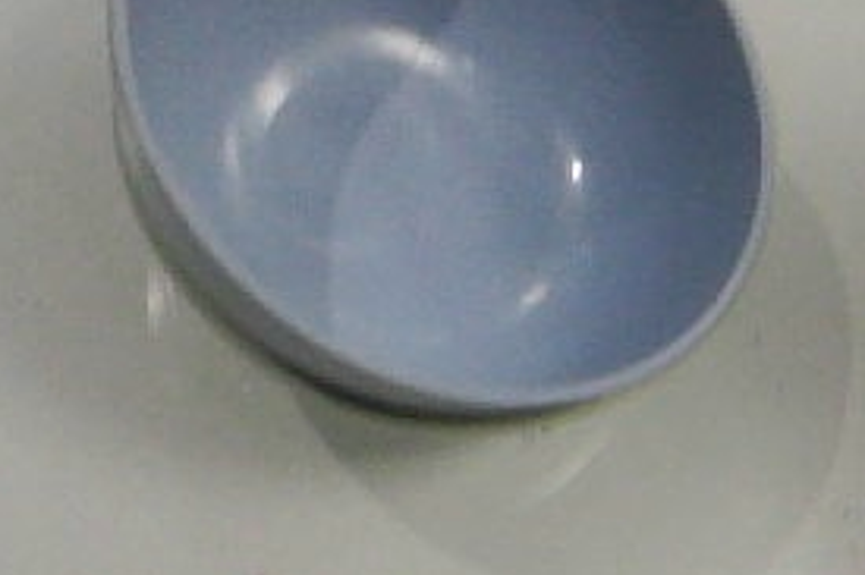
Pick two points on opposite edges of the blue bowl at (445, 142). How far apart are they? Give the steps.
Real span: about 13.2 cm
Edge pixels: (117, 114), (762, 114)
Span in pixels = 762 - 117 = 645 px
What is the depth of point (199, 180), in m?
0.342
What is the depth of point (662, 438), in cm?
36.7
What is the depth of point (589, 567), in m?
0.356
